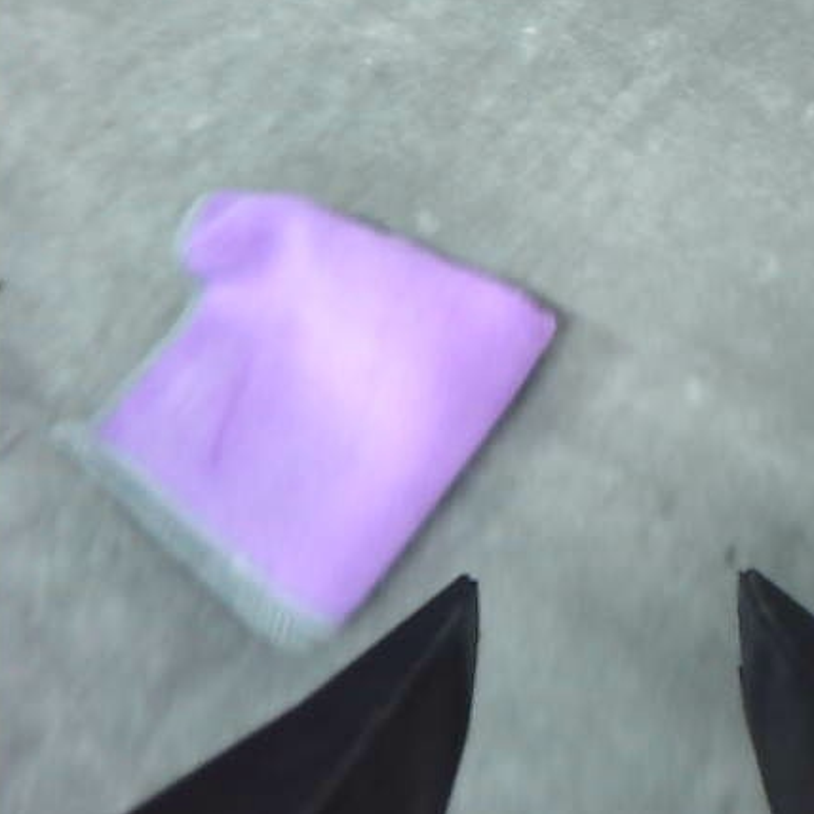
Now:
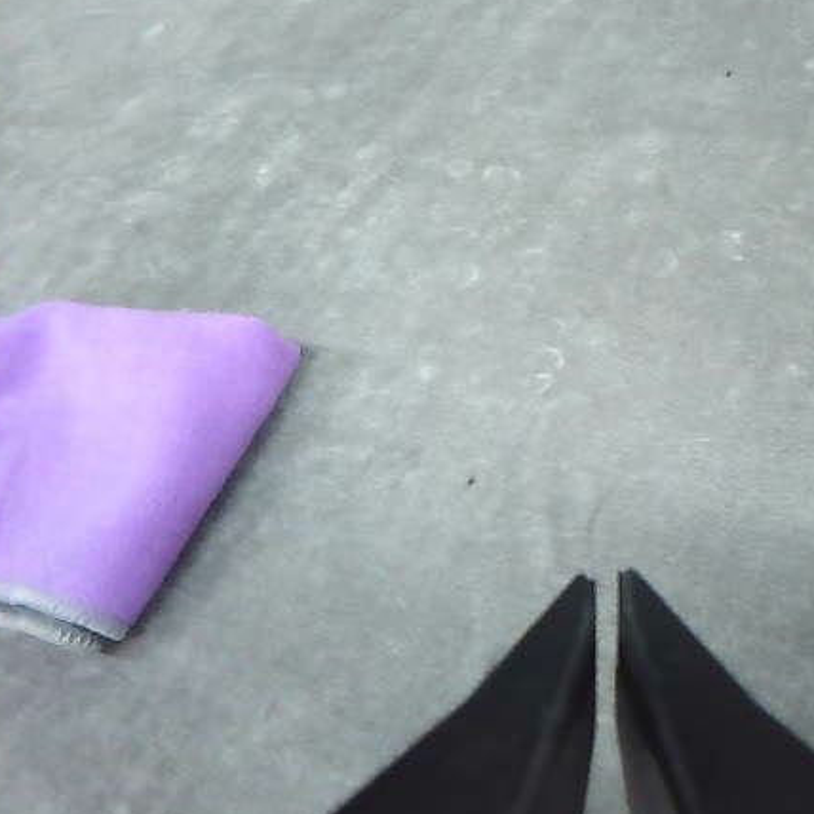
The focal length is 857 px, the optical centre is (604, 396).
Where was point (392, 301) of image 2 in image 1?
[667, 276]
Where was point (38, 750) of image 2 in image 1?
[243, 725]
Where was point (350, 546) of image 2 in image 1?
[585, 599]
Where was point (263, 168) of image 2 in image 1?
[530, 26]
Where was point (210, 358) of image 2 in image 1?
[465, 337]
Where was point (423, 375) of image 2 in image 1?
[691, 395]
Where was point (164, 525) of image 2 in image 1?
[394, 523]
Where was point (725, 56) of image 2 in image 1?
out of view
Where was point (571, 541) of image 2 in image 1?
out of view
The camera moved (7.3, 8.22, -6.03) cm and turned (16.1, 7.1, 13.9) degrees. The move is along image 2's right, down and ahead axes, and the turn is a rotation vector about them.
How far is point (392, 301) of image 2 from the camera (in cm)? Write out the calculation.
Match in image 1: (667, 276)
Lens distortion: small
Corrected for the turn = (667, 276) rotated by (-16.1, -7.1, -13.9) degrees = (560, 518)
Disparity in y = 518 - 301 = 217 px
Pixels from centre = 518 - 396 = 122 px
Depth = (focal length × move down - pixels from centre × move ahead) / disparity = (857 × 8.22 - 122 × (-6.03)) / 217 = (7044.54 - (-735.66)) / 217 = 7780.2 / 217 = 35.9 cm
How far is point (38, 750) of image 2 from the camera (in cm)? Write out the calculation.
Match in image 1: (243, 725)
Lens distortion: small
Corrected for the turn = (243, 725) rotated by (-16.1, -7.1, -13.9) degrees = (174, 1199)
Disparity in y = 1199 - 750 = 449 px
Pixels from centre = 1199 - 396 = 803 px
Depth = (focal length × move down - pixels from centre × move ahead) / disparity = (857 × 8.22 - 803 × (-6.03)) / 449 = (7044.54 - (-4842.09)) / 449 = 11886.63 / 449 = 26.5 cm
